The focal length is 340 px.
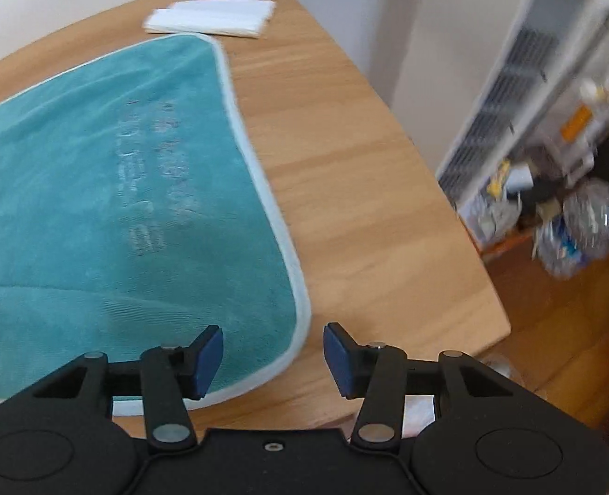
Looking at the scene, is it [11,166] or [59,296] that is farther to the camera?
[11,166]

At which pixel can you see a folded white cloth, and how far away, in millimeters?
[211, 17], 275 millimeters

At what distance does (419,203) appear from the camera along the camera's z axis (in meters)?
0.214

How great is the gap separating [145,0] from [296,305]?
16.02 inches

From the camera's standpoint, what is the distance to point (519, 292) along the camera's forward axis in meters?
0.931

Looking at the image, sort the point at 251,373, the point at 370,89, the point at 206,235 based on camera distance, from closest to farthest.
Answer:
the point at 251,373
the point at 206,235
the point at 370,89

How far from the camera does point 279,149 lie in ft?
0.728

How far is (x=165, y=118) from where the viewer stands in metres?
0.225

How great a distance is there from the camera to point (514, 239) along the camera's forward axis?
0.813 metres

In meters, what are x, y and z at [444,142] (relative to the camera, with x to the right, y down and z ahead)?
(0.185, -0.136, 0.419)

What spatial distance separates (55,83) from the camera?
24.2 centimetres

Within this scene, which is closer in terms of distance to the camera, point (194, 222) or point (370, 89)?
point (194, 222)

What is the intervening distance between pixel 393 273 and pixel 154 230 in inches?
5.37

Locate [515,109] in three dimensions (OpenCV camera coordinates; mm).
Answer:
(278, -179, 372)

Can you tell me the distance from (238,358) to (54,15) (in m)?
0.457

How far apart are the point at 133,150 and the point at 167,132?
1.07 inches

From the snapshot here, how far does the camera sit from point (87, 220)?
0.185m

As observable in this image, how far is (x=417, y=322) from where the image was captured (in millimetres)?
182
